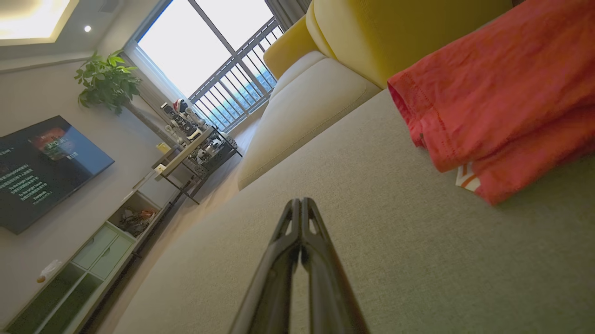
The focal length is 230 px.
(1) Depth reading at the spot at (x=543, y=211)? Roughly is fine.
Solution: 15 cm
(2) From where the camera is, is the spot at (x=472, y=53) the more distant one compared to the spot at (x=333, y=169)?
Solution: no
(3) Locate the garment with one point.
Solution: (x=501, y=93)
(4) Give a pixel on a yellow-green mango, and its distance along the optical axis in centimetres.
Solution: not in the image
